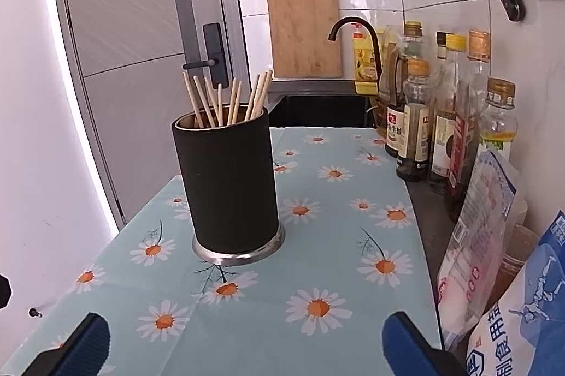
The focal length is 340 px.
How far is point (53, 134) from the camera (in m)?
1.444
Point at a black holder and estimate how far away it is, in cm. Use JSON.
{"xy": [227, 166], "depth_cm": 33.5}
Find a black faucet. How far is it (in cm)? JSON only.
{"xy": [351, 18], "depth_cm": 83.9}
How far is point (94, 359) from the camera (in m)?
0.094
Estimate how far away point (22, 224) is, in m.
1.319
